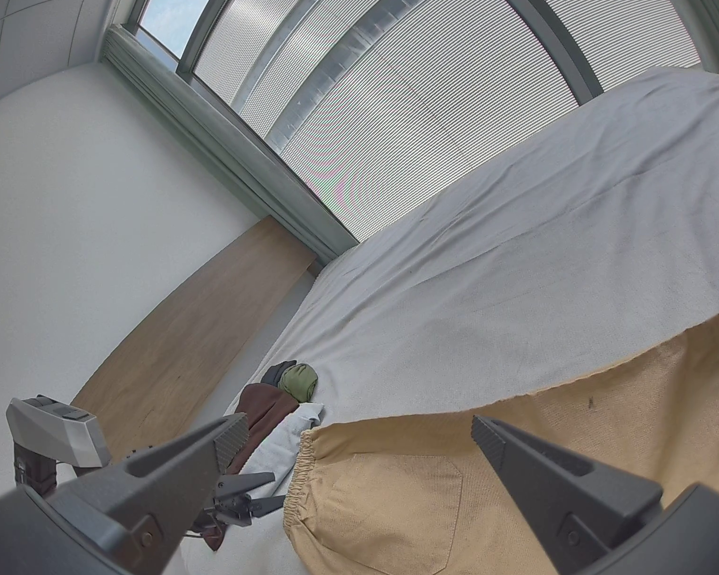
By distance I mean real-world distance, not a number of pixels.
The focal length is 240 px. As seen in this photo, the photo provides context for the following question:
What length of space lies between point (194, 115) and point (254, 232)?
2.567ft

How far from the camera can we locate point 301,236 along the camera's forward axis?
1406mm

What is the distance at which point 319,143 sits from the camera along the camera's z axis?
1191 mm

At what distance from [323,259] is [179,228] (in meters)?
0.821

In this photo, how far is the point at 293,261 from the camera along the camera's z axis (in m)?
1.362

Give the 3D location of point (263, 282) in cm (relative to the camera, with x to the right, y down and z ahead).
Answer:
(-48.5, -2.9, 118.6)

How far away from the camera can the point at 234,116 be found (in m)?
1.187

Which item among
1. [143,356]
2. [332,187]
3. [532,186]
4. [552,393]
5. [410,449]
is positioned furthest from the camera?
[332,187]

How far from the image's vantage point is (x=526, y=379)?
0.216 meters

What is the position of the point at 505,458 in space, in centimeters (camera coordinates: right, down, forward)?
(4.8, 5.6, 6.2)

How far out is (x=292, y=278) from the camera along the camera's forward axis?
1.310 m

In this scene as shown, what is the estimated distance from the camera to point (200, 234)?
1.127 metres

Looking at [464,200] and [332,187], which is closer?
[464,200]

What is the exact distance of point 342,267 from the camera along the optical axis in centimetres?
116.8

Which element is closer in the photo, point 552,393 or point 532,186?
point 552,393

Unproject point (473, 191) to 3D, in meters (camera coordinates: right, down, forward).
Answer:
(0.366, -0.310, 0.717)

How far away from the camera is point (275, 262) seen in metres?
1.283

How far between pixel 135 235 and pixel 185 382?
2.386 ft

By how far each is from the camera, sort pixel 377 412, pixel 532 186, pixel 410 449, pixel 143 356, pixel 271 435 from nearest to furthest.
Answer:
pixel 410 449
pixel 377 412
pixel 271 435
pixel 532 186
pixel 143 356

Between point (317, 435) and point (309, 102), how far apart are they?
139.8 cm

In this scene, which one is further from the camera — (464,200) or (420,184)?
(420,184)

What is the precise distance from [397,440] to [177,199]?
1478mm

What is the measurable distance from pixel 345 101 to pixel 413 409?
4.235ft
